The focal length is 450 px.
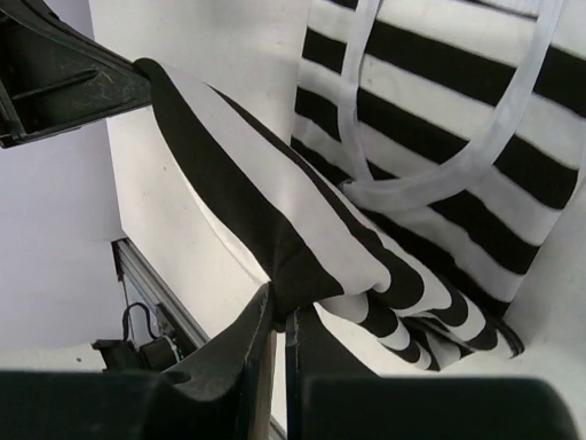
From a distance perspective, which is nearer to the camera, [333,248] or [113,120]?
[333,248]

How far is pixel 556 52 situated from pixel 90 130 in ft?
2.617

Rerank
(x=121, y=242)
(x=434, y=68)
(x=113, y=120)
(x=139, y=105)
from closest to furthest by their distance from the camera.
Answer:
(x=434, y=68)
(x=139, y=105)
(x=113, y=120)
(x=121, y=242)

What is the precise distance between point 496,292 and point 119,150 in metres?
0.671

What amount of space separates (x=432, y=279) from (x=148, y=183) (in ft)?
1.858

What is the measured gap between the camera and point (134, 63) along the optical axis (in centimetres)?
26.5

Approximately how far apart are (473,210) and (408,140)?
0.055m

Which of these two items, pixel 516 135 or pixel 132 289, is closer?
pixel 516 135

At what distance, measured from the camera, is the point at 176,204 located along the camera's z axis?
589 millimetres

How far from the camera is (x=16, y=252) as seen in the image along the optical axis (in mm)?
818

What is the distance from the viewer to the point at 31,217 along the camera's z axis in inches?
31.96

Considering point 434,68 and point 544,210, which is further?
point 434,68

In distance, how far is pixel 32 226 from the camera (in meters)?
0.819

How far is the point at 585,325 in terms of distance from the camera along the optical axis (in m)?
0.196

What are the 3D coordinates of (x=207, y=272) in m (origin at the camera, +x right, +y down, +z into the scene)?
(-0.106, 0.065, 0.558)

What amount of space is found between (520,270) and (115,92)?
0.787 feet

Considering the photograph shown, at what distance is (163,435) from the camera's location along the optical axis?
0.034 m

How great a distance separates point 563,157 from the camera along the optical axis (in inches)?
7.34

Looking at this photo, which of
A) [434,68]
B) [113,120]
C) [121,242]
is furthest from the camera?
[121,242]

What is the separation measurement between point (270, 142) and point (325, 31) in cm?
13.2

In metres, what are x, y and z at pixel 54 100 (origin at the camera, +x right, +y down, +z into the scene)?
(-0.140, -0.070, 0.268)

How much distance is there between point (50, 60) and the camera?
261 millimetres

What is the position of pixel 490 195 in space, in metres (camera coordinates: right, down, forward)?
(0.098, -0.012, 0.221)
